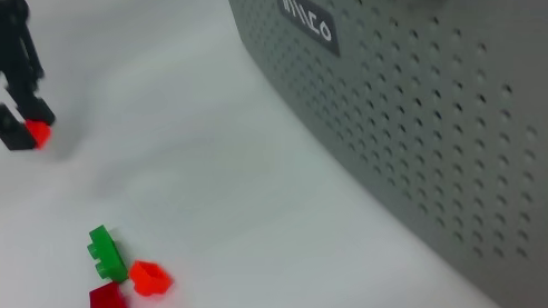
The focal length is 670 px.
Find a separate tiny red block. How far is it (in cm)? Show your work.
Location: (149, 278)
Endpoints: (130, 278), (170, 278)
Apparent span = 170 - 130 = 40 px
Physical span: about 2.0 cm
Depth = focal length * physical span / apparent span = 670 * 2.0 / 40 = 33.5 cm
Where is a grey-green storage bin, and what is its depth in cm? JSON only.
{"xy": [409, 62], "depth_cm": 23.5}
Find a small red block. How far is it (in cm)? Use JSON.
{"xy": [38, 129], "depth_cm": 39.5}
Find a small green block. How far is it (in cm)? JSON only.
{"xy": [101, 248], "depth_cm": 36.1}
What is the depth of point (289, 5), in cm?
30.9
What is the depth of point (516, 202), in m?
0.225
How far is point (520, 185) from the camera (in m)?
0.217
